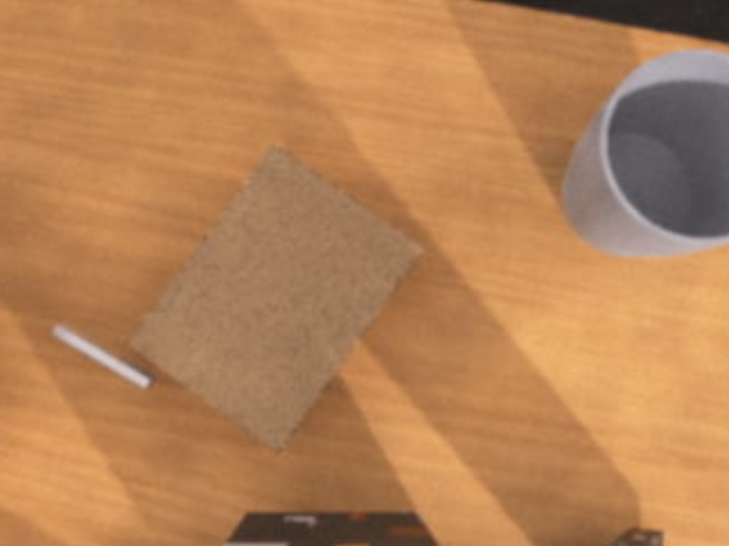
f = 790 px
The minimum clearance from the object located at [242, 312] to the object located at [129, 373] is 8mm.
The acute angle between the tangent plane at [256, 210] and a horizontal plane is 0 deg.
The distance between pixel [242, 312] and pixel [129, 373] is 71mm.
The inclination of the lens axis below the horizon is 82 deg.
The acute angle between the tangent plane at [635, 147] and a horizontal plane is 1 deg.
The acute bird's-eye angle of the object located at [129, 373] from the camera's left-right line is 30 deg.
